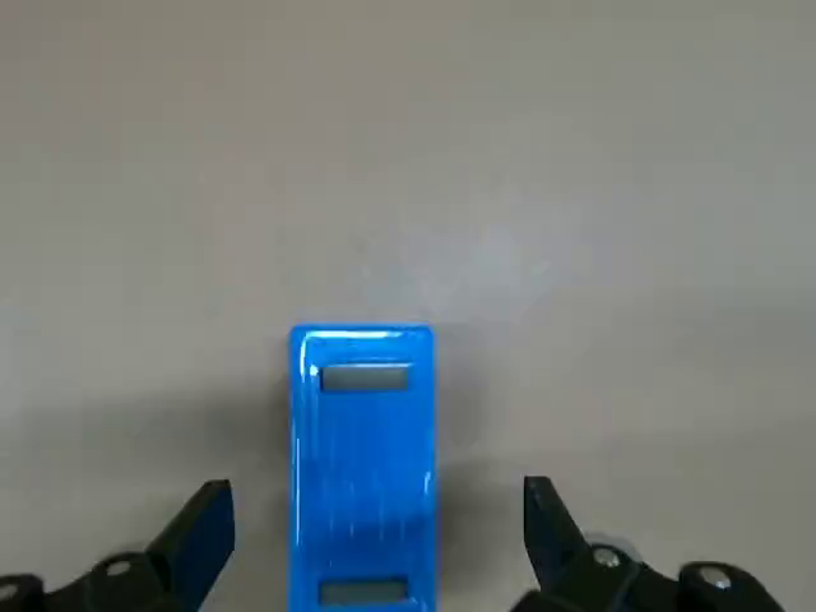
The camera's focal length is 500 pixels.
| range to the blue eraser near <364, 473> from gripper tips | 0.6 inches |
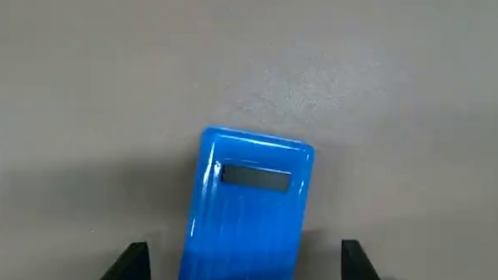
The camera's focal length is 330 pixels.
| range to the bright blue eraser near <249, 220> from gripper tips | 0.9 inches |
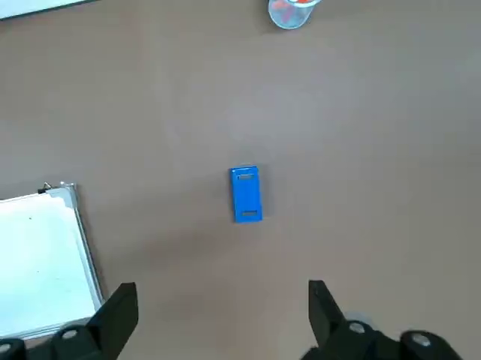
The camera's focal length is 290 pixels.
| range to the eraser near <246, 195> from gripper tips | 15.8 inches |
